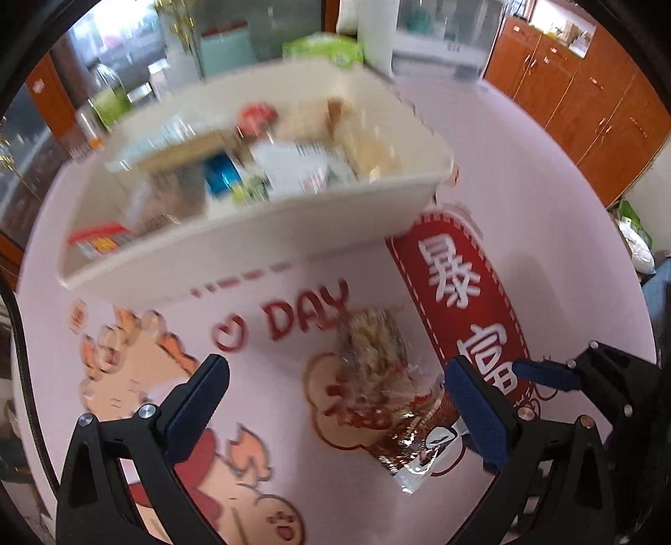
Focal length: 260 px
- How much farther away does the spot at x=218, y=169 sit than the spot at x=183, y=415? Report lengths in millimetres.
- 166 mm.
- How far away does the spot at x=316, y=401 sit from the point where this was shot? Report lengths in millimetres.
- 173 mm.
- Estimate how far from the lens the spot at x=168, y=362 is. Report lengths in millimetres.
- 178 mm.
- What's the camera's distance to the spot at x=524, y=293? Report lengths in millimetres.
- 210 mm.
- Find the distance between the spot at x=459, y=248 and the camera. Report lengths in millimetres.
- 226 mm.
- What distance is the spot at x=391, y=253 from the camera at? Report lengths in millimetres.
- 222 mm.
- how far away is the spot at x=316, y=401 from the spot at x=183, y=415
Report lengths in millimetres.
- 121 mm.
